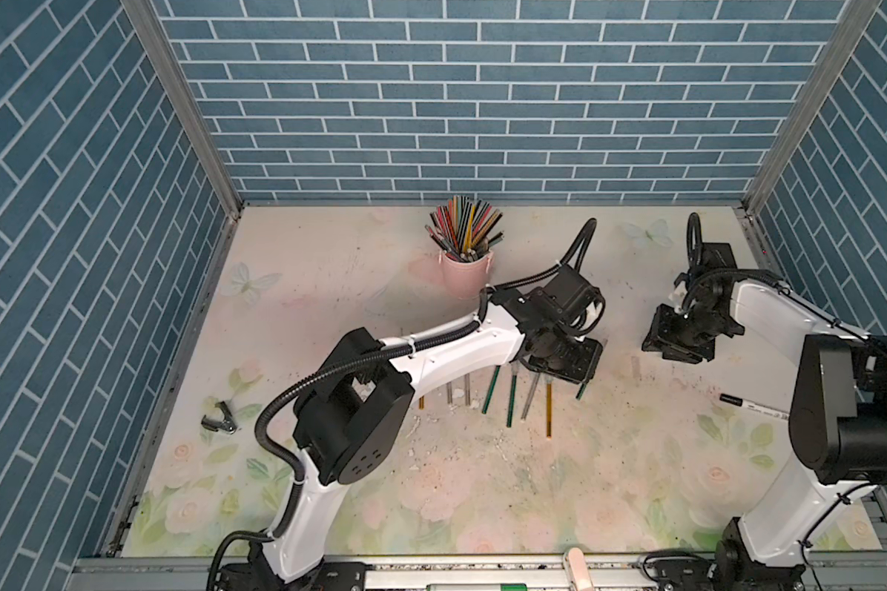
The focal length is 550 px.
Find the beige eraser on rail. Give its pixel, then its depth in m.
(585, 589), 0.740 m
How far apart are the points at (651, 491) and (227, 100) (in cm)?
103.0
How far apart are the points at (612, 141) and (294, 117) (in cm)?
65.2
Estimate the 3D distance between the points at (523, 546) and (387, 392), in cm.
44.5
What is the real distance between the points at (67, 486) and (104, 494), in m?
0.091
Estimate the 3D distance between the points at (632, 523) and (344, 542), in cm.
42.6
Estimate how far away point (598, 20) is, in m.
0.942
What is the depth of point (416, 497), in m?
0.839
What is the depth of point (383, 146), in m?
1.158
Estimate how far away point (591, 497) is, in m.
0.839
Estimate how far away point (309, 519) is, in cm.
57.8
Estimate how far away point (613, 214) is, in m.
1.251
